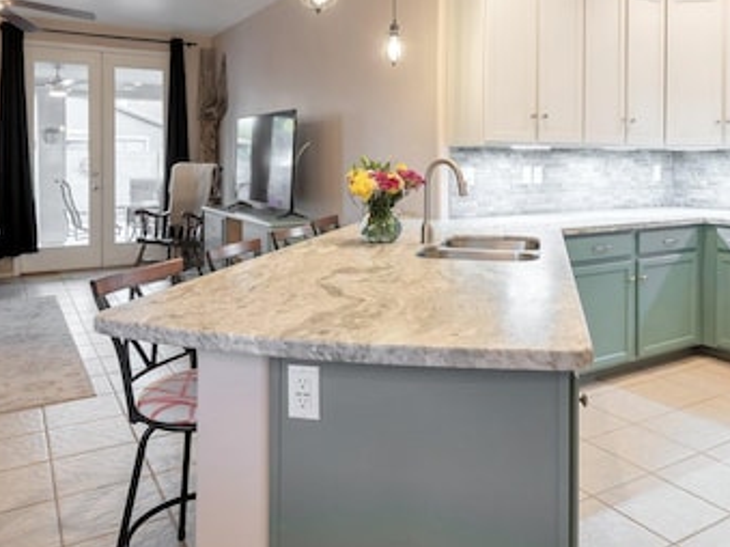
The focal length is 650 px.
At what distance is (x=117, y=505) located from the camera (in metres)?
2.67

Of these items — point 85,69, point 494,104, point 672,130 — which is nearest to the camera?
point 494,104

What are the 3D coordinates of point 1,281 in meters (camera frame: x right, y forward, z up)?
(-3.87, 7.25, -0.04)

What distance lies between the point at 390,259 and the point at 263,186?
3.65 m

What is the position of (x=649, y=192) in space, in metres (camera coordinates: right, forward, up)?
(2.19, 4.80, 0.63)

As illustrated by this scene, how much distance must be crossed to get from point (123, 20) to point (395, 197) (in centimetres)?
591

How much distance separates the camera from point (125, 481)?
286 centimetres

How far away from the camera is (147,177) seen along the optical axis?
8.13 metres

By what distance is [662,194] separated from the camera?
488 cm

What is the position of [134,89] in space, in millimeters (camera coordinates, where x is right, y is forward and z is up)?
(-2799, 7903, 2276)

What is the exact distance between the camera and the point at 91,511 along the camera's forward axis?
2631 mm

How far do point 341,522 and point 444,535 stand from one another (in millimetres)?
220

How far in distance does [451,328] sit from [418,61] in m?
2.91

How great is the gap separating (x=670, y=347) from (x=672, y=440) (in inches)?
42.7

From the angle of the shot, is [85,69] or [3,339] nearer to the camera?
[3,339]

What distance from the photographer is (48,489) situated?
2.79m

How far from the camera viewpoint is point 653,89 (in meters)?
4.22

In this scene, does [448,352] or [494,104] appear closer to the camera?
[448,352]

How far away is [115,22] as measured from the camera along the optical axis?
293 inches

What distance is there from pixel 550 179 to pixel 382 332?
10.8 ft

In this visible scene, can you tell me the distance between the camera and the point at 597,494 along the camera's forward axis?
2.60 meters

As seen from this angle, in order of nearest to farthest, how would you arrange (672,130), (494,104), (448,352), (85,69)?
(448,352) < (494,104) < (672,130) < (85,69)

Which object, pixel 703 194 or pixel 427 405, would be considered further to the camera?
pixel 703 194
